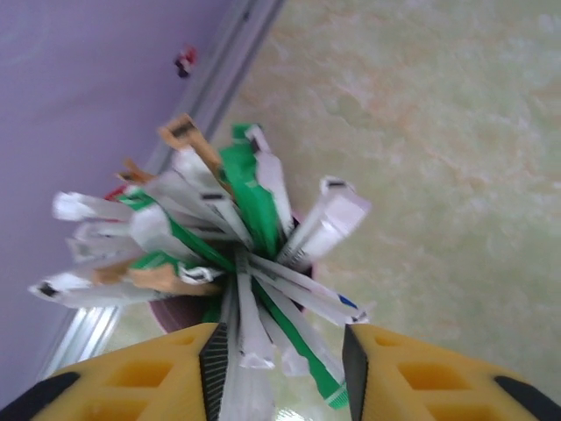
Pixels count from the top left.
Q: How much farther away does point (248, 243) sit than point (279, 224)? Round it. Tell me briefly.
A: 4cm.
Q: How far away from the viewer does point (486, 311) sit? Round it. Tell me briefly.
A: Around 35cm.
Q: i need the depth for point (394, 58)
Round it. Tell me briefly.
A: Depth: 36cm.
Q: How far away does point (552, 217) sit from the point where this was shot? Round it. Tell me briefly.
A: I'd say 35cm.
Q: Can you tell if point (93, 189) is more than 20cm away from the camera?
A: yes
